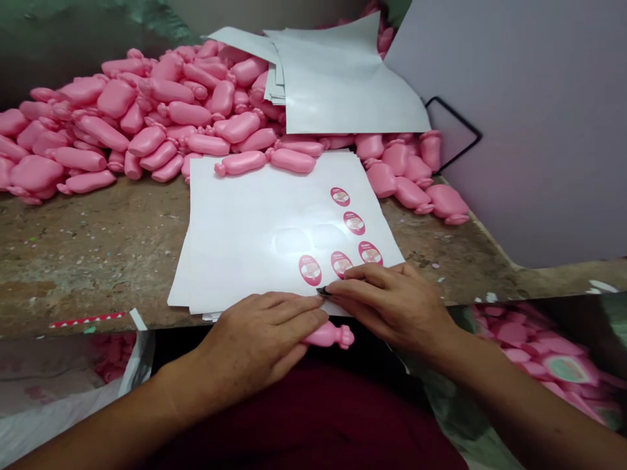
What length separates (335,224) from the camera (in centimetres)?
29.0

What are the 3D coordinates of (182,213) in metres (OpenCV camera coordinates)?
(-0.207, -0.045, 0.285)

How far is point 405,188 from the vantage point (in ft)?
1.176

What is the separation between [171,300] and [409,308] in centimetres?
23.6

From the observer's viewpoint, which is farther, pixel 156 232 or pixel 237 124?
pixel 237 124

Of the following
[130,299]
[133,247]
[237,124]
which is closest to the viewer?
[130,299]

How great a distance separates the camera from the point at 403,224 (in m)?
0.344

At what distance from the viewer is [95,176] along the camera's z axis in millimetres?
263

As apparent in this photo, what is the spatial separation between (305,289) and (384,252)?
0.392ft

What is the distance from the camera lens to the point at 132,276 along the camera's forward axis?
0.221 m

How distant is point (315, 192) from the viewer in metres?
0.321

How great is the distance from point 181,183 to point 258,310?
0.312 m

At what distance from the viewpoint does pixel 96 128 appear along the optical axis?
0.246 metres

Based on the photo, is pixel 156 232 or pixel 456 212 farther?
pixel 456 212

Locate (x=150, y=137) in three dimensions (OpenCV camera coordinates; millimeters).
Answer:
(-253, -203, 268)

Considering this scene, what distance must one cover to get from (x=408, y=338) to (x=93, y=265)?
37.7 centimetres

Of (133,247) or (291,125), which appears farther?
(291,125)

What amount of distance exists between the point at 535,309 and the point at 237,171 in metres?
0.808

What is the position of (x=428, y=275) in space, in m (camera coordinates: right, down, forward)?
(0.139, 0.068, 0.303)

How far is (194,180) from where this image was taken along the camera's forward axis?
0.291m

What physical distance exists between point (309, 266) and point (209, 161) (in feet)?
0.936

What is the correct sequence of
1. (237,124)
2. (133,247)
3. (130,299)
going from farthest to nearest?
(237,124) → (133,247) → (130,299)

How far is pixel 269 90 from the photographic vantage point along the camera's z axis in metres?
0.322
